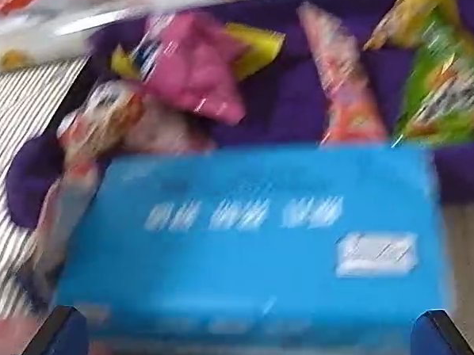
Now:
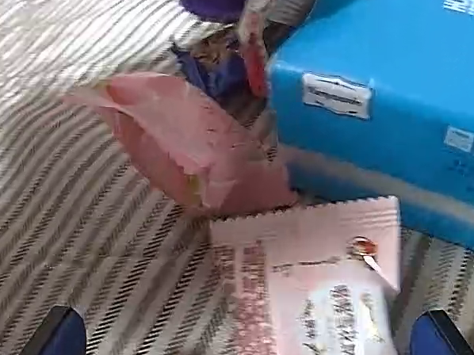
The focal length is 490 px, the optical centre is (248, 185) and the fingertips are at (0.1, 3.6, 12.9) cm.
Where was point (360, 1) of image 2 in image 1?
[94, 239]
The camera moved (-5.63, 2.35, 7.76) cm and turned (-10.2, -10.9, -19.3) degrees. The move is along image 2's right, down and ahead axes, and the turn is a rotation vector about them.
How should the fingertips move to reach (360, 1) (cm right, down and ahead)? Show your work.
Same point in image 1: (94, 239)
Lens distortion: too large to triangulate
Depth ≈ 13.2 cm
Right of the camera ≈ 3.2 cm
Down from the camera ≈ -5.3 cm
From the fingertips = (right, down, depth) − fingertips = (3.2, -5.3, 13.2) − (0.1, 3.6, 12.9) = (3.1, -8.9, 0.3) cm
Would closing now pinch that exact spot? no
